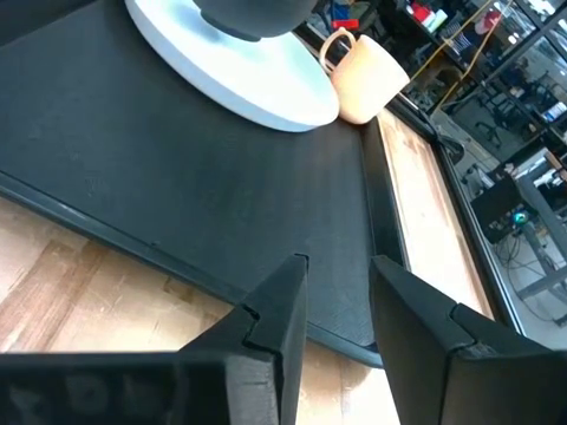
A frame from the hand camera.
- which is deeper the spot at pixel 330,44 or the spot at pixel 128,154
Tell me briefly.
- The spot at pixel 330,44, I'd say.
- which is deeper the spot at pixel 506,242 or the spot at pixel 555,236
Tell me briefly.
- The spot at pixel 506,242, I'd say.
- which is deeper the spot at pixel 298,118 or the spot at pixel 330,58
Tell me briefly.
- The spot at pixel 330,58, I'd say.
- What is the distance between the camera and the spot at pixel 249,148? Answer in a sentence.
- That's 13.2 in.
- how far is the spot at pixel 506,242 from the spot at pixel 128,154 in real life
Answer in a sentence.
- I'd say 141.8 in.
